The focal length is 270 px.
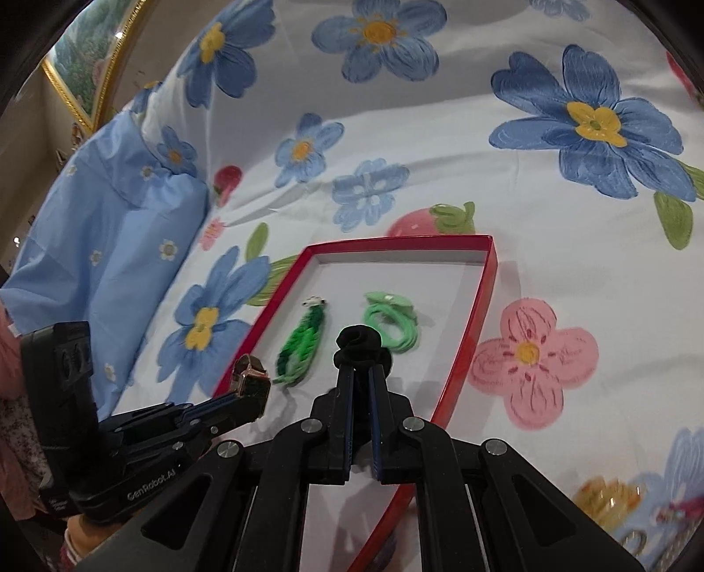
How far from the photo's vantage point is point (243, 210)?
46.0 cm

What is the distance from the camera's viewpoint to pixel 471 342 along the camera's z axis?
5.88 inches

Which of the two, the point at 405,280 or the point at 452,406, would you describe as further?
the point at 405,280

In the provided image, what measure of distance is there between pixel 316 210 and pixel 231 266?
166mm

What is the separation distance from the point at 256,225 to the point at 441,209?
1.023 feet

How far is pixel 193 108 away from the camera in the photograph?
0.37 metres

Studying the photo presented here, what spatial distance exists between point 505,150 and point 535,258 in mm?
143

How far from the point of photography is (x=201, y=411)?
0.15 meters

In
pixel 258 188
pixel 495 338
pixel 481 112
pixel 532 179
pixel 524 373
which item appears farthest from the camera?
pixel 258 188

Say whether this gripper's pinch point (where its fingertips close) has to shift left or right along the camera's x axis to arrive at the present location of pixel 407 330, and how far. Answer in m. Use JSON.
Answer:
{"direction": "right", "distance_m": 0.034}

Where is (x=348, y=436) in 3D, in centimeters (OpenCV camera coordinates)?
(-0.3, 3.9, 7.3)

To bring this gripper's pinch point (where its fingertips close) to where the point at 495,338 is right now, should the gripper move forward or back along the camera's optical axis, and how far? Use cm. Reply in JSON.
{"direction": "forward", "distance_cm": 2.9}

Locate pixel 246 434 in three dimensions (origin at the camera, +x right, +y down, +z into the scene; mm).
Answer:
(-104, 124, 218)

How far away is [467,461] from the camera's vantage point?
63 mm

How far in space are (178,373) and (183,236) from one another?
34.7cm

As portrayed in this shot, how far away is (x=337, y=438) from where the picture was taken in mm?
71

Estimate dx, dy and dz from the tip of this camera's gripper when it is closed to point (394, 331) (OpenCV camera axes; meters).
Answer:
(0.026, -0.015, 0.071)

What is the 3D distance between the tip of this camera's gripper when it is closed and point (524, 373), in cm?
9.8

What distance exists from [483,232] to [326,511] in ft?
0.78

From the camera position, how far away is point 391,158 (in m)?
0.30

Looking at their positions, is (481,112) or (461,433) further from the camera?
(481,112)

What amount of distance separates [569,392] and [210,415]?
0.22 m

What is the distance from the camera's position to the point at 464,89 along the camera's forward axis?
0.25 m

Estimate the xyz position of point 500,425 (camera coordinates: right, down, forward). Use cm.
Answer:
(8.1, 7.0, 12.6)

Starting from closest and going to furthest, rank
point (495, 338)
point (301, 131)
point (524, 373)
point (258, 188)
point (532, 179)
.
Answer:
point (524, 373)
point (495, 338)
point (532, 179)
point (301, 131)
point (258, 188)

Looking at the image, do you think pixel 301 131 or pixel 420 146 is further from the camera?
pixel 301 131

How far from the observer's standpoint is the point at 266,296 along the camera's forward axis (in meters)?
0.32
